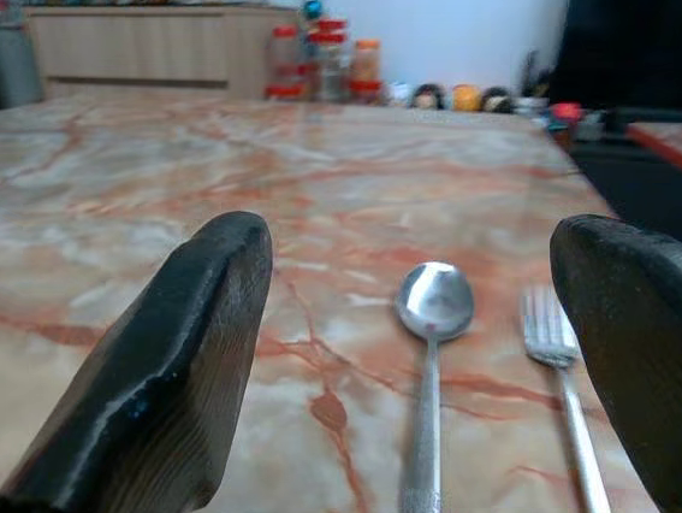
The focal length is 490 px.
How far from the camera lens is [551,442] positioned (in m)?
0.193

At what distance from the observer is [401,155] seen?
585mm

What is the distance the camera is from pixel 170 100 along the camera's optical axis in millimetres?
897

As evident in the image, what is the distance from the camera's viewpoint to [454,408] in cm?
20.9

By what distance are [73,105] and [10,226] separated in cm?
57.9

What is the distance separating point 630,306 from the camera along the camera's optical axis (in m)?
0.075

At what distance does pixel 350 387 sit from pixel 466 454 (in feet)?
0.187

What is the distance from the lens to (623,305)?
78 mm

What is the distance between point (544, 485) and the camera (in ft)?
0.574

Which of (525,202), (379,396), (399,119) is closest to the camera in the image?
(379,396)

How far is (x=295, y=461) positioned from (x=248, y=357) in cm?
11.0

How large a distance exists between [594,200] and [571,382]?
0.952 feet

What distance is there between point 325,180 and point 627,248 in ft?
1.403

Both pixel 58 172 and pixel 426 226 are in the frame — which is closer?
pixel 426 226

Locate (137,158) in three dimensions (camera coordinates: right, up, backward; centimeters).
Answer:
(-23.3, 11.2, -55.3)

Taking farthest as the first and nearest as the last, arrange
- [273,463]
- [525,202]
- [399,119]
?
1. [399,119]
2. [525,202]
3. [273,463]

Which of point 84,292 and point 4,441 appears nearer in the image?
point 4,441

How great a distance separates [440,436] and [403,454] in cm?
1.9

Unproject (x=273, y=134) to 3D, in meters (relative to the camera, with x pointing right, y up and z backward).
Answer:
(-0.094, 0.169, -0.674)

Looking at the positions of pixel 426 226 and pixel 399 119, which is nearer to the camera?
pixel 426 226

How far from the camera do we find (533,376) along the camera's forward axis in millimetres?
228

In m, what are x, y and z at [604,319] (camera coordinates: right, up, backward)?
(0.046, -0.011, -0.085)

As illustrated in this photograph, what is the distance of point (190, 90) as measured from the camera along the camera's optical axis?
1257 mm
